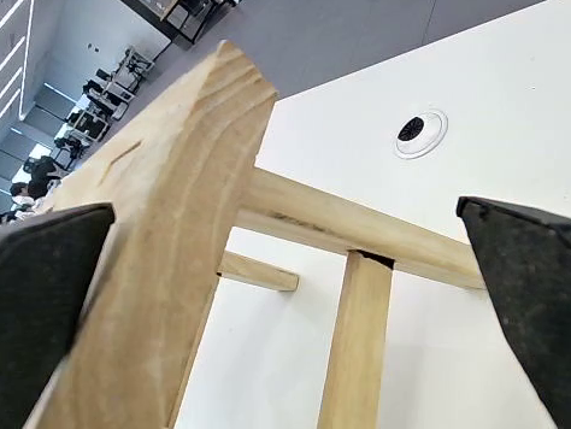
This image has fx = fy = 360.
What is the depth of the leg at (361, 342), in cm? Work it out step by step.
Real span ≈ 2.3 cm
Edge pixels: (333, 339), (383, 346)
Span in pixels = √((383 - 333)² + (346 - 339)²) = 50 px
Distance = focal length · real span / span in pixels = 360 · 2.3 / 50 = 16.6 cm
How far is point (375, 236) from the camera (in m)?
0.157
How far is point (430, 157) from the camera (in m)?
0.342
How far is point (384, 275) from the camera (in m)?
0.173
